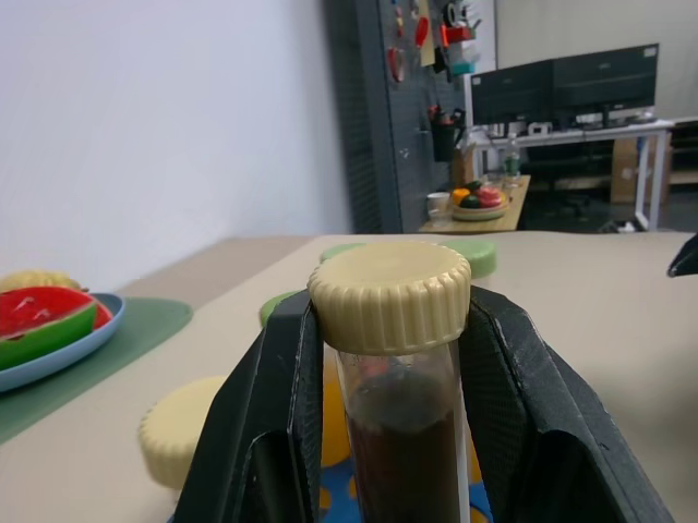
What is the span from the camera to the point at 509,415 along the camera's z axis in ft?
0.207

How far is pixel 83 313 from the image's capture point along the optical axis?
0.414 meters

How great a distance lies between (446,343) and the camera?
0.080 meters

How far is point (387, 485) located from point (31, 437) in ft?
1.140

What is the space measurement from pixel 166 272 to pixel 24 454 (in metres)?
0.419

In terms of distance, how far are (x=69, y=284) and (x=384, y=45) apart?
1.021 meters

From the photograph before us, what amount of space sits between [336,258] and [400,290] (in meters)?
0.026

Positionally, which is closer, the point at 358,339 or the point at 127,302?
the point at 358,339

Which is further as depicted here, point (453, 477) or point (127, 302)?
point (127, 302)

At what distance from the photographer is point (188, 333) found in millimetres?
457

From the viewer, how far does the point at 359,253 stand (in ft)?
0.319

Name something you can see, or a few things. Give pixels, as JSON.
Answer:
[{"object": "cream-capped brown tube", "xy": [395, 372]}]

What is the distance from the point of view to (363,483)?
3.72 inches

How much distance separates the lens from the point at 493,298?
83 millimetres

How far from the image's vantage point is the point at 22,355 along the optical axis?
0.364 metres

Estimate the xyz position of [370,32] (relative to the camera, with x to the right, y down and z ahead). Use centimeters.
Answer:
(5.5, -63.7, 116.9)

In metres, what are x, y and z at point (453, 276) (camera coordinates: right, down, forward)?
(0.019, 0.002, 0.078)
